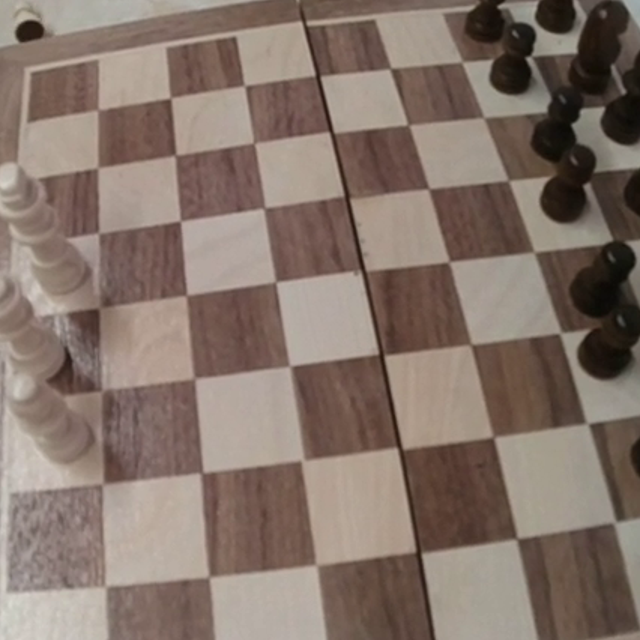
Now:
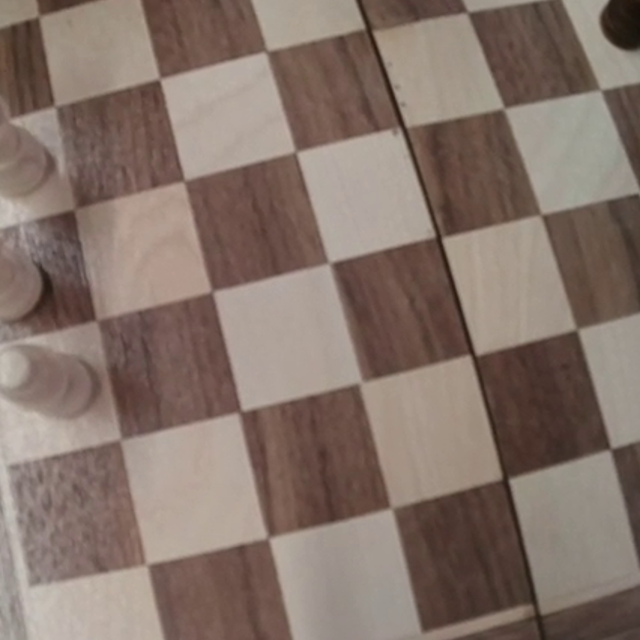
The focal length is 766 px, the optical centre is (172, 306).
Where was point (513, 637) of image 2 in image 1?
out of view
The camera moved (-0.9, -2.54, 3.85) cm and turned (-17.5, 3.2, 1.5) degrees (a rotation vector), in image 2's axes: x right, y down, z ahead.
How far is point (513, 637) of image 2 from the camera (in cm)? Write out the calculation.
Match in image 1: out of view, so can't triangulate
Depth by eye ≈ 16.4 cm
